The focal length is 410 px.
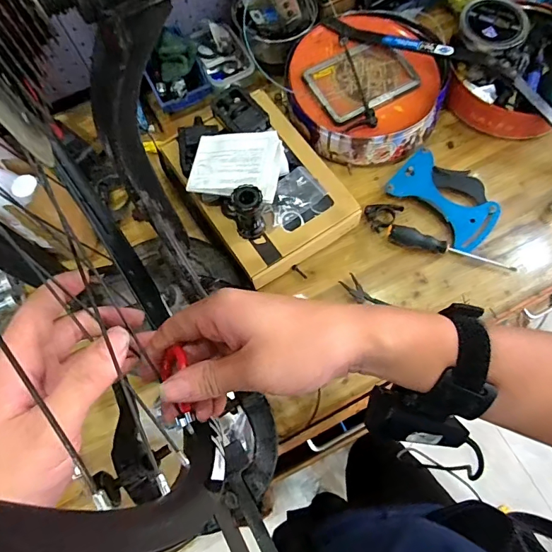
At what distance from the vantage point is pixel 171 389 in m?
0.242

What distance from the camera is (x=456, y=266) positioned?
715mm

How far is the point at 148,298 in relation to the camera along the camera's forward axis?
453 mm

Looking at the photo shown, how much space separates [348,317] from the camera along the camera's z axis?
0.241m

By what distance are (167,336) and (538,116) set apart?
778mm

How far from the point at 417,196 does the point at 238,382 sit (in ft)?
1.978

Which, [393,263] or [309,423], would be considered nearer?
[309,423]

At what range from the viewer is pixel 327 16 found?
2.682 ft

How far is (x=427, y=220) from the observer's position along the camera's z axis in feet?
2.458

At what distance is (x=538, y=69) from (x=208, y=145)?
65.7 cm

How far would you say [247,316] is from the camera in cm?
24.1

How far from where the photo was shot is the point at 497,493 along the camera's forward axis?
4.575 feet

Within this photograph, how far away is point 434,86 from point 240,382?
2.396 feet

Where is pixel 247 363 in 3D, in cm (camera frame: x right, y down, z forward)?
(-1.7, 5.1, 23.9)

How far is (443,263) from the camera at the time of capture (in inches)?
28.29

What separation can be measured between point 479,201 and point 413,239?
5.83 inches

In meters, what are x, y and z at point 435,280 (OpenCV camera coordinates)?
(0.276, 0.009, 0.710)

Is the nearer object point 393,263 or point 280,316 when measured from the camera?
point 280,316

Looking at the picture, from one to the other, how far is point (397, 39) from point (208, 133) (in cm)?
38.3

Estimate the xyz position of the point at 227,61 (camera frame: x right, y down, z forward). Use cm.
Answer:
(-9.7, -43.8, 87.5)

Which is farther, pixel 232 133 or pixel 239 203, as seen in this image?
pixel 232 133

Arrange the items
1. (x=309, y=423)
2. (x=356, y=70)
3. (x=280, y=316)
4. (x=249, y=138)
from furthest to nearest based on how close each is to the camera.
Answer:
(x=356, y=70), (x=249, y=138), (x=309, y=423), (x=280, y=316)

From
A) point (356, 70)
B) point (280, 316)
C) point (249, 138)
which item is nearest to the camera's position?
point (280, 316)
